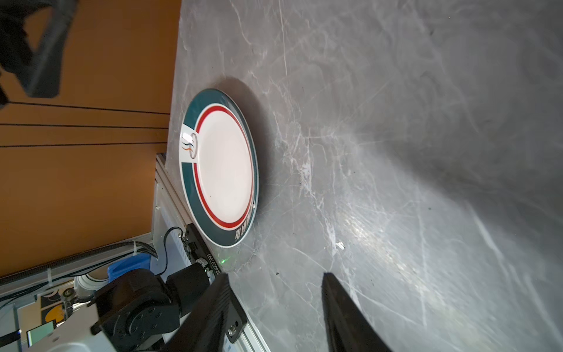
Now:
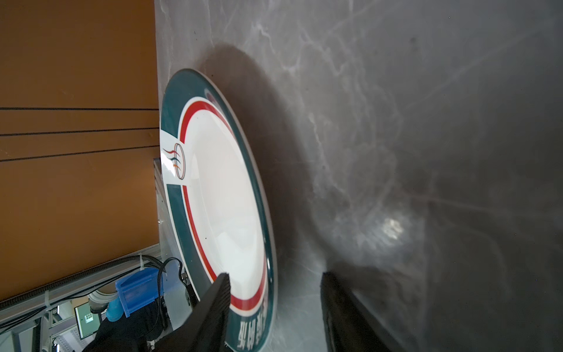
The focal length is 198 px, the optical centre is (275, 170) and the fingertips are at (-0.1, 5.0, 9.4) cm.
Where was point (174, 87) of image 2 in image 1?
[200, 96]
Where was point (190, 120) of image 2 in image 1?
[205, 118]
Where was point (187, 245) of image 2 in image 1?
[196, 205]
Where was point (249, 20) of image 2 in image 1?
[247, 69]
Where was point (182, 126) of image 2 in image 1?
[199, 122]
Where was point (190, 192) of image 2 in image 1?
[199, 167]
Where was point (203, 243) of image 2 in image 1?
[208, 202]
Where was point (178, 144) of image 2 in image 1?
[194, 133]
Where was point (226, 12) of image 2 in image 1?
[234, 61]
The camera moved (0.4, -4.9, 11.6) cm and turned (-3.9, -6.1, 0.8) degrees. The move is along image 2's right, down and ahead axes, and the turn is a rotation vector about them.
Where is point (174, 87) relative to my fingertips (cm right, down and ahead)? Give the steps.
Same point in image 1: (200, 96)
Lens distortion: small
Corrected for the turn = (200, 96) rotated by (3.9, 6.1, -0.8) degrees = (220, 84)
Parallax in x = 220 - 174 = 46 px
Pixels from centre = 220 - 275 = -55 px
Depth = (focal length * move right - pixels from centre * move ahead) / parallax = (198 * 0.4 - (-55) * 11.6) / 46 = (79.2 - (-638)) / 46 = 717.2 / 46 = 15.6 cm
Right of the camera: about -7.9 cm
Down from the camera: about -6.1 cm
Offset = (right, down, depth) - fingertips = (-7.9, -6.1, 15.6) - (-0.1, 5.0, 9.4) = (-7.8, -11.1, 6.2) cm
Between the fingers? no
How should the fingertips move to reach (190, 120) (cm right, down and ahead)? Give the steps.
Same point in image 1: (205, 118)
Lens distortion: small
Corrected for the turn = (205, 118) rotated by (3.9, 6.1, -0.8) degrees = (226, 106)
Parallax in x = 226 - 190 = 36 px
Pixels from centre = 226 - 275 = -49 px
Depth = (focal length * move right - pixels from centre * move ahead) / parallax = (198 * 0.4 - (-49) * 11.6) / 36 = (79.2 - (-568.4)) / 36 = 647.6 / 36 = 18.0 cm
Right of the camera: about -7.7 cm
Down from the camera: about -4.2 cm
Offset = (right, down, depth) - fingertips = (-7.7, -4.2, 18.0) - (-0.1, 5.0, 9.4) = (-7.6, -9.2, 8.6) cm
Between the fingers? no
